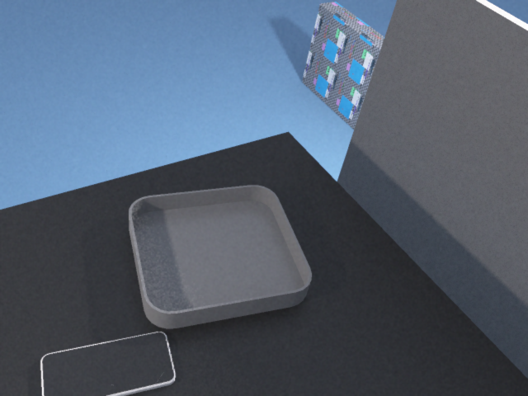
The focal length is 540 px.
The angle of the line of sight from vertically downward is 47 deg.
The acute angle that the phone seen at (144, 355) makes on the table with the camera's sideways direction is 19 deg.
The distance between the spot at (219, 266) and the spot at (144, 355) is 7 inches.
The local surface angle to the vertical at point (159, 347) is 90 deg.
